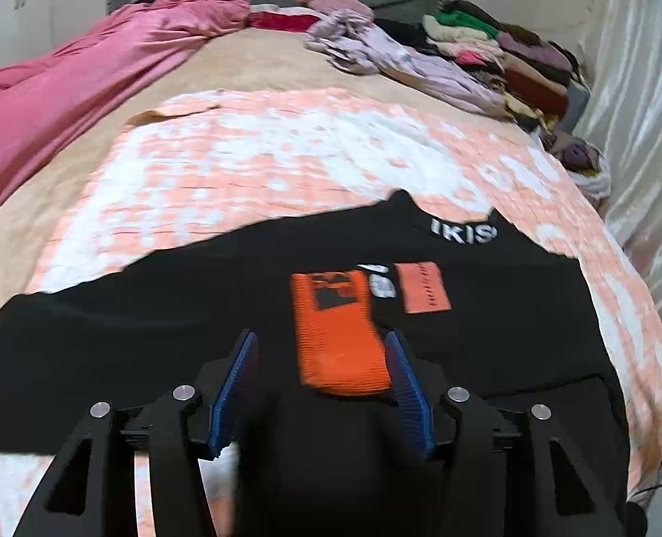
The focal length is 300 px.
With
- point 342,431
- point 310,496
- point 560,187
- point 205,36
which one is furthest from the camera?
point 205,36

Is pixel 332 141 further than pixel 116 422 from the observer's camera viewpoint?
Yes

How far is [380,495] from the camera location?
0.132 metres

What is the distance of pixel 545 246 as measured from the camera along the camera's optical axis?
0.338 meters

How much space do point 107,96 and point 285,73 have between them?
40.3 cm

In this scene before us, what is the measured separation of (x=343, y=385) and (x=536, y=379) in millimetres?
174

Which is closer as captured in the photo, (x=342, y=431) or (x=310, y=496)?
(x=310, y=496)

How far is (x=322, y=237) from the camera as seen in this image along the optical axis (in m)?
0.234

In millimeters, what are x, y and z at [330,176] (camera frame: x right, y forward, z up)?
(0, 321, 103)

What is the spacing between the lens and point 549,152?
1149mm

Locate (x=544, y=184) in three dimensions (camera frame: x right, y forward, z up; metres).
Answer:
(0.435, 0.470, 0.167)

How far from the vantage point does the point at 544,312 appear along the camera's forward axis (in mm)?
240

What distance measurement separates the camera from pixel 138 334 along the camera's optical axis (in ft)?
0.526

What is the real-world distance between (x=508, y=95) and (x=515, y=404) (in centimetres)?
171.3

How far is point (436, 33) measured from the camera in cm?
125.6

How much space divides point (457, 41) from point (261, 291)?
1729mm

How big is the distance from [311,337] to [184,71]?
0.731 m

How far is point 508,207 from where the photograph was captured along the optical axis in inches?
14.60

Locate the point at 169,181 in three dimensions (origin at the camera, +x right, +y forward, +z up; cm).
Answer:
(-17.3, 27.6, 9.4)

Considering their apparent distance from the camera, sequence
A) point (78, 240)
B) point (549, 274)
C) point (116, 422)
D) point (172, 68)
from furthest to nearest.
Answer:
point (172, 68)
point (549, 274)
point (78, 240)
point (116, 422)

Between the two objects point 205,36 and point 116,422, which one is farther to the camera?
point 205,36

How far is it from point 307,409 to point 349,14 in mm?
1114

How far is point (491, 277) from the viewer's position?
254 millimetres
